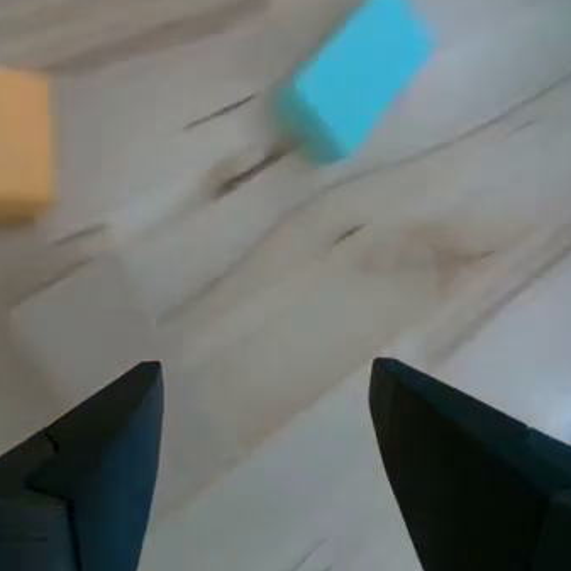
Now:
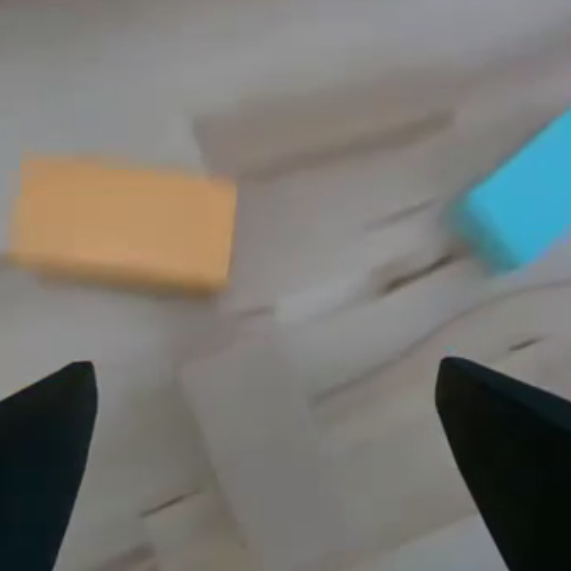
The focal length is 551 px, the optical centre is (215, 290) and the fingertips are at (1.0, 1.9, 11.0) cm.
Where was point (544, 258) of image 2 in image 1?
[364, 146]
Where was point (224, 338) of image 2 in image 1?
[50, 266]
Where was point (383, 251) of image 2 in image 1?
[214, 151]
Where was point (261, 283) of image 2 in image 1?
[86, 198]
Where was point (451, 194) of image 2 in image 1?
[271, 85]
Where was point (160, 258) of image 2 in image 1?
out of view
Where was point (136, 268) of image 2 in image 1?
out of view
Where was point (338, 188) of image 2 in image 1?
[157, 82]
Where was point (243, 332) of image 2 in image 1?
[72, 257]
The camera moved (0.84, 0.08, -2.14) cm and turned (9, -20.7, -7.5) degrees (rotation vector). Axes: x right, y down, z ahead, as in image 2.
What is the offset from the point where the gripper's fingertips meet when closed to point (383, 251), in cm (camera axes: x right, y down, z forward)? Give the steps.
In image 1: (214, 151)
Lens distortion: small
With the camera's turn undone = (214, 151) rotated by (-9, 20.7, 7.5) degrees = (433, 249)
Shift in x = 433 - 383 = 50 px
Pixels from centre = 433 - 215 = 218 px
Depth = (focal length * move right - pixels from centre * move ahead) / shift = (551 * 0.84 - 218 * (-2.14)) / 50 = (462.84 - (-466.52)) / 50 = 929.36 / 50 = 18.6 cm
Right of the camera = (x - centre x) * depth / focal length = (383 - 215) * 18.6 / 551 = 5.7 cm
Down from the camera = (y - centre y) * depth / focal length = (251 - 290) * 18.6 / 551 = -1.3 cm
Offset = (right, down, depth) - fingertips = (5.7, -1.3, 18.6) - (1.0, 1.9, 11.0) = (4.7, -3.2, 7.6) cm
Would the fingertips close on that exact spot? no
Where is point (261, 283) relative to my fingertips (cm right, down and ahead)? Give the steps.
In image 1: (86, 198)
Lens distortion: small
With the camera's turn undone = (86, 198) rotated by (-9, 20.7, 7.5) degrees = (295, 284)
Shift in x = 295 - 261 = 34 px
Pixels from centre = 295 - 215 = 80 px
Depth = (focal length * move right - pixels from centre * move ahead) / shift = (551 * 0.84 - 80 * (-2.14)) / 34 = (462.84 - (-171.2)) / 34 = 634.04 / 34 = 18.6 cm
Right of the camera = (x - centre x) * depth / focal length = (261 - 215) * 18.6 / 551 = 1.6 cm
Down from the camera = (y - centre y) * depth / focal length = (283 - 290) * 18.6 / 551 = -0.2 cm
Offset = (right, down, depth) - fingertips = (1.6, -0.2, 18.6) - (1.0, 1.9, 11.0) = (0.6, -2.1, 7.6) cm
Would the fingertips close on that exact spot? no
